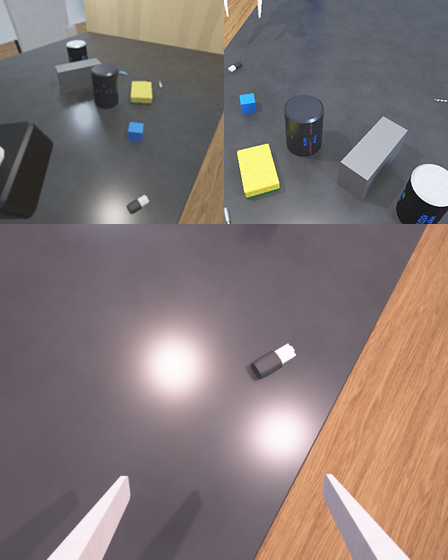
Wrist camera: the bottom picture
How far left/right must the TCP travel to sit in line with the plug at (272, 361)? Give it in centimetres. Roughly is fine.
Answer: right: 4
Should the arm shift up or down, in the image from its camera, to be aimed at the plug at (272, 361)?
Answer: up
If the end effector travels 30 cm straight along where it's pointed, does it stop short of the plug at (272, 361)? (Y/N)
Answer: N
